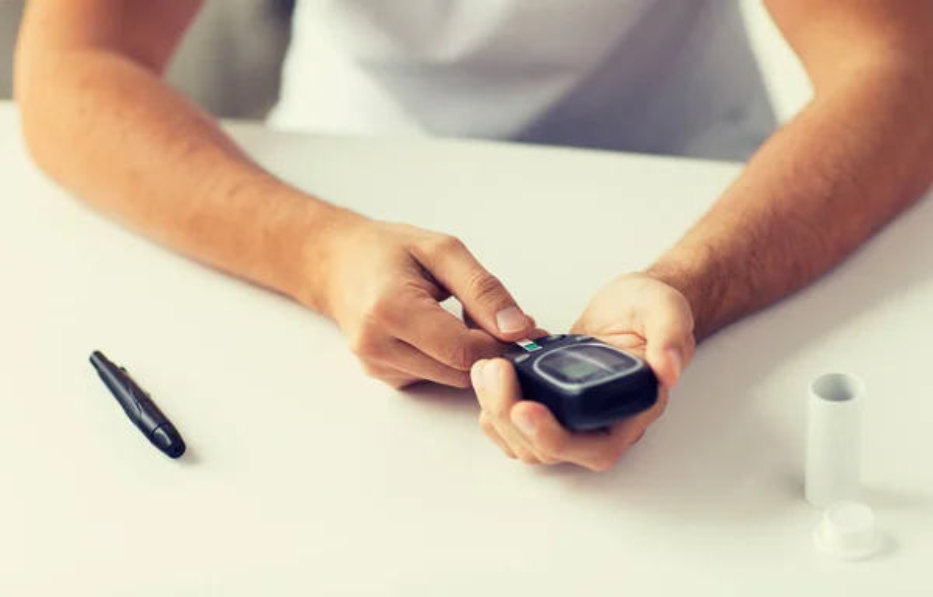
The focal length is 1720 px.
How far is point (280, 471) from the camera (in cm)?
89.1
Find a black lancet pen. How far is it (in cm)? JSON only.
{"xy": [139, 406], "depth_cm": 93.2}
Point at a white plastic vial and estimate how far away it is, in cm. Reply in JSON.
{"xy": [834, 439], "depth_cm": 83.2}
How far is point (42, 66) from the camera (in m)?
1.20
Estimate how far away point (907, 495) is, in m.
0.85
